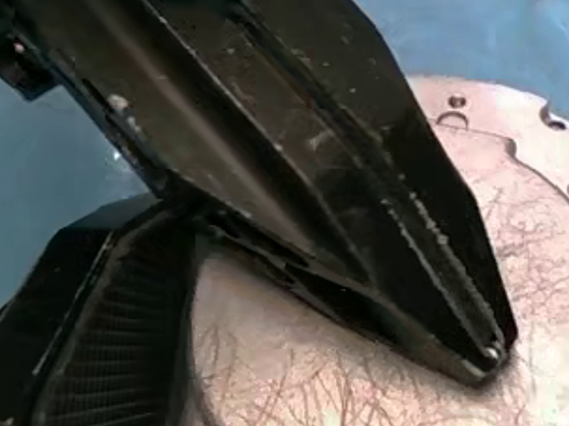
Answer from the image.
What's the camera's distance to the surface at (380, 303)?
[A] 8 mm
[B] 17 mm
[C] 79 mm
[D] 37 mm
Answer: [C]
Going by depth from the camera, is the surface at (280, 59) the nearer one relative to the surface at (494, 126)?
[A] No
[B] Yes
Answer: [B]
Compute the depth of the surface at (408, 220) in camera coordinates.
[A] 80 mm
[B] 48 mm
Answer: [A]
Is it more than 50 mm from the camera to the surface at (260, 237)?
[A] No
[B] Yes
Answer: [B]
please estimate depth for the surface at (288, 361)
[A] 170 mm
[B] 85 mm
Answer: [B]
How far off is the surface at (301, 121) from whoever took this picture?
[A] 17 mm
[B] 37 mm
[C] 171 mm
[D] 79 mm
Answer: [D]
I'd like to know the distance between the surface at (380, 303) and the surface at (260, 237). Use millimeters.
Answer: 15 mm
